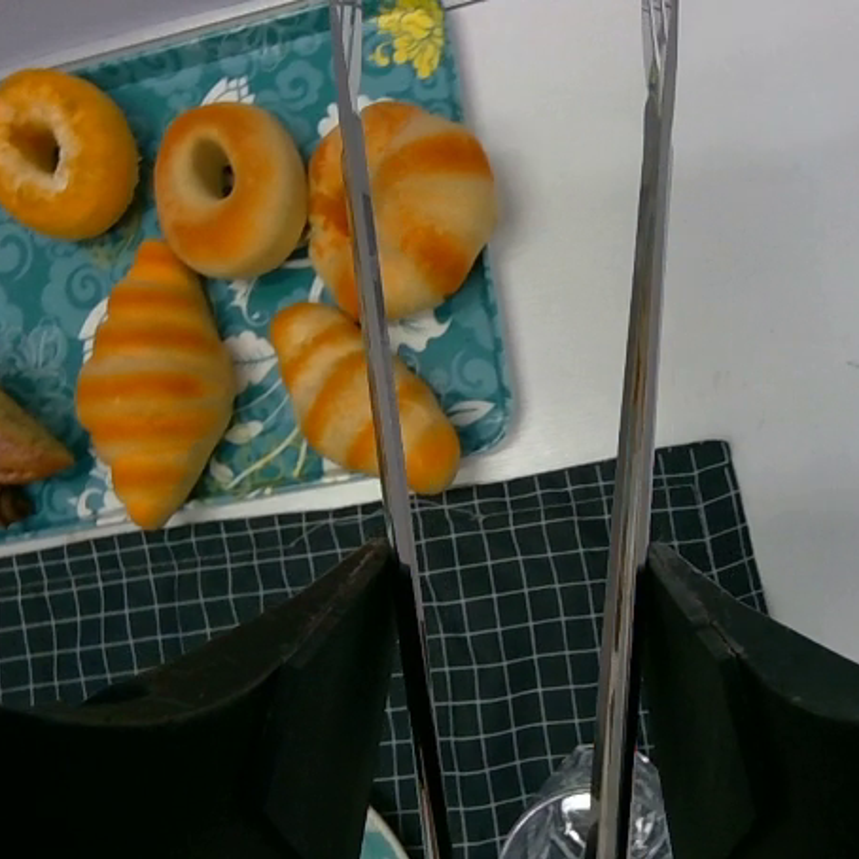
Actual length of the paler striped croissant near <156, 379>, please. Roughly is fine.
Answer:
About 0.12 m
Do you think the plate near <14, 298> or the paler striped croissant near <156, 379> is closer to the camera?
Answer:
The paler striped croissant
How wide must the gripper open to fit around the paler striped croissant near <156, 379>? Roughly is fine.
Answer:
About 0.07 m
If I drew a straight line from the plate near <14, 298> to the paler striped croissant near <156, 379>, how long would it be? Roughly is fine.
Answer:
About 0.15 m
